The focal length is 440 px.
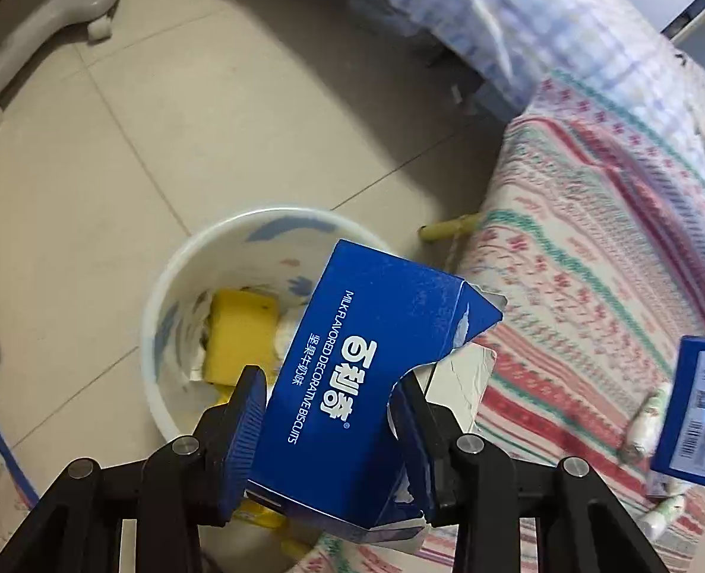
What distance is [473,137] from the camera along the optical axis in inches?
30.14

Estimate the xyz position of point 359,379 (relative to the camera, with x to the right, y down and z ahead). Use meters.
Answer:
(0.002, 0.027, 0.107)

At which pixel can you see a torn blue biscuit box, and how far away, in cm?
(371, 386), 10.6 cm

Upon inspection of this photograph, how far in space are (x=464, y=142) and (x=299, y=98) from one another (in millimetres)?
366

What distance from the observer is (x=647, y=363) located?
295 mm

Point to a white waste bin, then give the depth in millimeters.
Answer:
[175,274], 203 millimeters

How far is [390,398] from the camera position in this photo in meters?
0.103

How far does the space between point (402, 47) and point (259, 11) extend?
0.360 m

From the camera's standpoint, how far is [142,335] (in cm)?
18.8

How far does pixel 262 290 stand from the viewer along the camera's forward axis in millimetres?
340

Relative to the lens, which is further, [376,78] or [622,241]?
[376,78]

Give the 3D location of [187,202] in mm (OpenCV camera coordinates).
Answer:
(-256, -131, 529)

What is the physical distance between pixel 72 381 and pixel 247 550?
0.350 m

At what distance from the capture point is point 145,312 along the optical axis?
0.191m

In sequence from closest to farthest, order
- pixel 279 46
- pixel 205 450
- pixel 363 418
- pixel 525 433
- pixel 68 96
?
pixel 205 450
pixel 363 418
pixel 525 433
pixel 68 96
pixel 279 46

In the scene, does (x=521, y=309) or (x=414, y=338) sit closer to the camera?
(x=414, y=338)

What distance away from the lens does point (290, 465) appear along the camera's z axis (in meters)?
0.101

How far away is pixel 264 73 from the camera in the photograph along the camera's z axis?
0.639 metres

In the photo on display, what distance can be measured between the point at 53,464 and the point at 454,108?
1.040 metres
